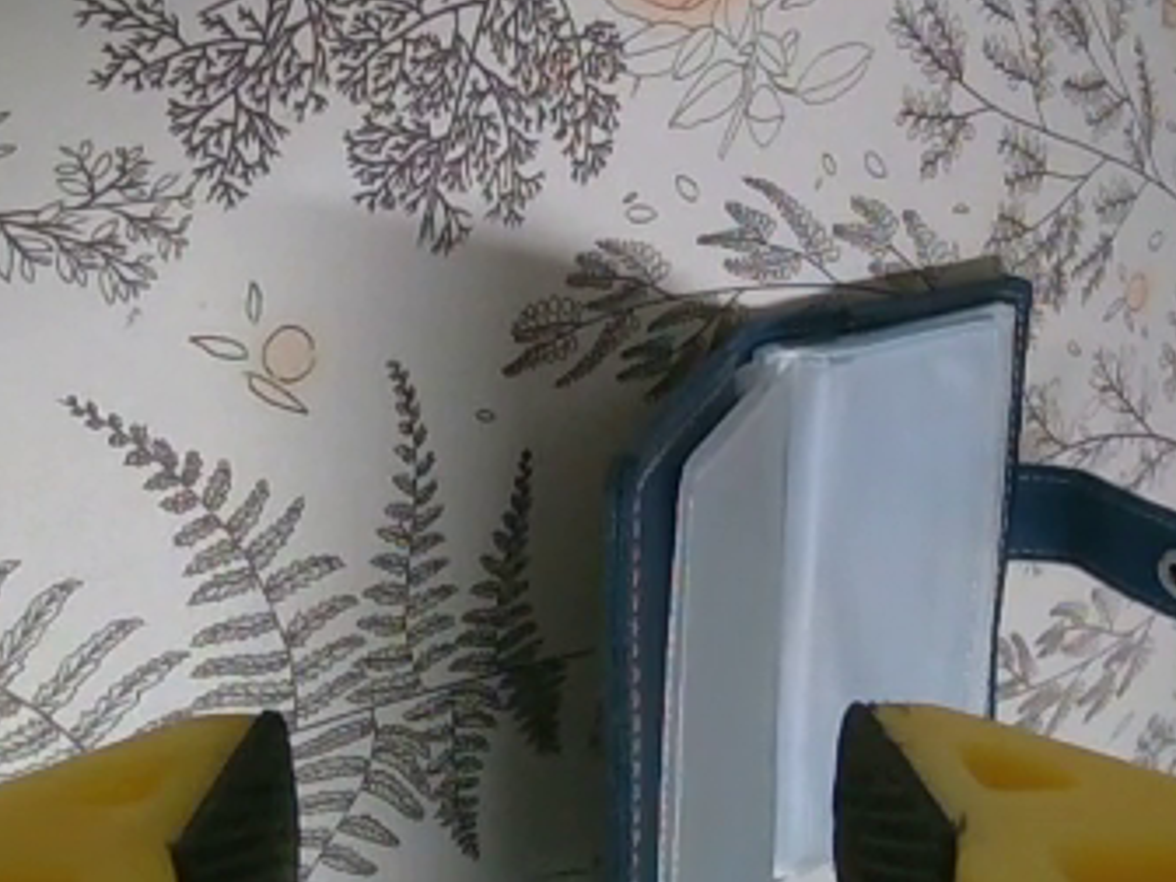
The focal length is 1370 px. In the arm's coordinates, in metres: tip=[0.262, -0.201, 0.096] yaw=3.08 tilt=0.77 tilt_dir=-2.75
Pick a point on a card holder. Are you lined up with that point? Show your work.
Card holder: at (813, 614)
Where the gripper would land, going straight down: (84, 498)
Offset right in the picture ≈ 0.120 m
Offset up in the picture ≈ -0.044 m
Picture right, in the arm's axes = (cos(yaw), sin(yaw)) = (cos(3.08), sin(3.08)) = (-0.998, 0.062)
Picture up, in the arm's axes = (-sin(yaw), cos(yaw)) = (-0.062, -0.998)
Move = offset right × picture right + offset up × picture up = 0.120 × (-0.998, 0.062) + (-0.044) × (-0.062, -0.998) = (-0.117, 0.051) m
Target = tip + move = (0.262, -0.201) + (-0.117, 0.051) = (0.145, -0.150) m
Length of the move = √((-0.117)² + 0.051²) = 0.128 m
Lined up (within 0.02 m)? 0.128 ≥ 0.02, so no
